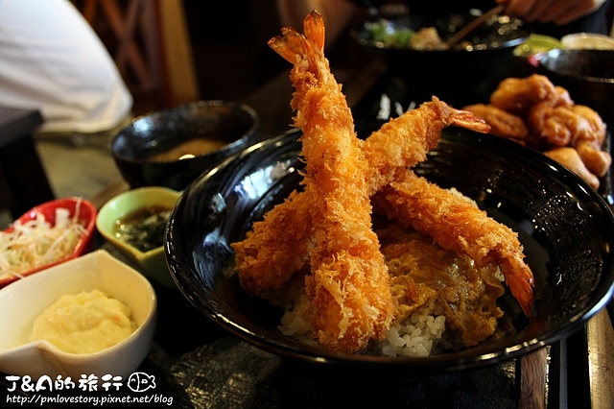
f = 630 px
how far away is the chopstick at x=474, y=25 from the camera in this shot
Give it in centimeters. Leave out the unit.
75.9
